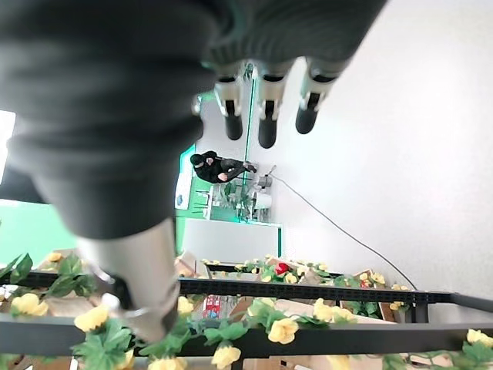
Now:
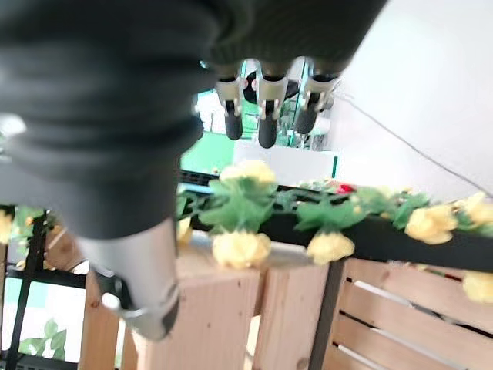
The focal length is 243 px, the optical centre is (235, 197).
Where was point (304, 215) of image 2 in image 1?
[208, 337]
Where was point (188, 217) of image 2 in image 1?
[132, 348]
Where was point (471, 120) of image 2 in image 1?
[367, 202]
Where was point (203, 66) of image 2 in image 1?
on the gripper
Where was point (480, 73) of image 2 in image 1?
[367, 167]
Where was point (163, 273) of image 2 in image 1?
on the gripper
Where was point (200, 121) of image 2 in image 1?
on the gripper
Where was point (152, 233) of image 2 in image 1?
on the gripper
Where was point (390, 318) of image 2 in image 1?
out of view
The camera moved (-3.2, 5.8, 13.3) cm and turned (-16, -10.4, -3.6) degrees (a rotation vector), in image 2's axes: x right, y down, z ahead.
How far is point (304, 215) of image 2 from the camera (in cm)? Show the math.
In image 1: (208, 337)
Lens distortion: small
Corrected for the turn = (208, 337) rotated by (16, 10.4, 3.6) degrees = (247, 256)
Shift in x = 247 - 304 = -57 px
Pixels from centre = 247 - 235 = 12 px
Depth = (focal length × move right - pixels from centre × move ahead) / shift = (243 × (-3.2) - 12 × 13.3) / (-57) = (-777.6 - 159.6) / (-57) = -937.2 / (-57) = 16.4 cm
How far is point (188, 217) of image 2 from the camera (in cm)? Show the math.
In image 1: (132, 348)
Lens distortion: small
Corrected for the turn = (132, 348) rotated by (16, 10.4, 3.6) degrees = (184, 256)
Shift in y = 256 - 217 = 39 px
Pixels from centre = 256 - 197 = 59 px
Depth = (focal length × move down - pixels from centre × move ahead) / shift = (243 × 5.8 - 59 × 13.3) / 39 = (1409.4 - 784.7) / 39 = 624.7 / 39 = 16.0 cm
